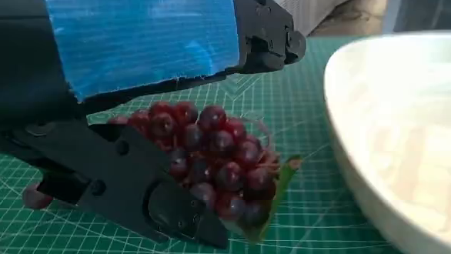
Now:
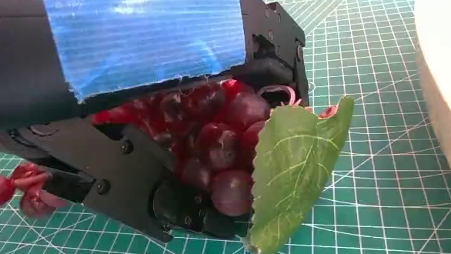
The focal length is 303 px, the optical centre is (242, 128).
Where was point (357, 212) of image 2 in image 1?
[289, 194]
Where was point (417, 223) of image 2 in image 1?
[323, 199]
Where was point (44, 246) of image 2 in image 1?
[62, 222]
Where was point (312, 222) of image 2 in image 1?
hidden
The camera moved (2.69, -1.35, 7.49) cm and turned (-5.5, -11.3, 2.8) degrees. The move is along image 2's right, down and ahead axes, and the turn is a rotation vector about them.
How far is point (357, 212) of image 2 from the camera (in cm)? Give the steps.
Same point in image 1: (289, 194)
Lens distortion: small
Without the rotation = (289, 194) rotated by (5.5, 11.3, -2.8) degrees = (354, 163)
Shift in y = 163 - 212 = -49 px
Pixels from centre = 163 - 128 = 35 px
Depth = (focal length * move down - pixels from centre * move ahead) / shift = (303 * (-1.35) - 35 * 7.49) / (-49) = (-409.05 - 262.15) / (-49) = -671.2 / (-49) = 13.7 cm
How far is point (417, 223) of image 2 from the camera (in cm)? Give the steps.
Same point in image 1: (323, 199)
Lens distortion: small
Without the rotation = (323, 199) rotated by (5.5, 11.3, -2.8) degrees = (392, 167)
Shift in y = 167 - 223 = -56 px
Pixels from centre = 167 - 128 = 39 px
Depth = (focal length * move down - pixels from centre * move ahead) / shift = (303 * (-1.35) - 39 * 7.49) / (-56) = (-409.05 - 292.11) / (-56) = -701.16 / (-56) = 12.5 cm
